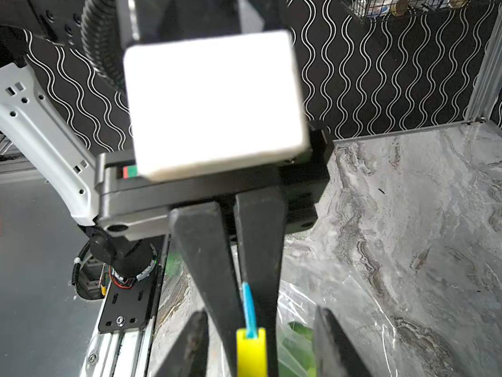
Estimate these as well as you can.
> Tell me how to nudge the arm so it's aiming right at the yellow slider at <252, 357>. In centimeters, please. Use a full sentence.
Depth aside, aligning with the yellow slider at <252, 357> needs a move of 0.4 centimeters to the left and 0.6 centimeters down.
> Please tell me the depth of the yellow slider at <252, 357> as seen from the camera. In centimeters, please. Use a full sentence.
The camera sees the yellow slider at <252, 357> at a depth of 9.4 centimeters.
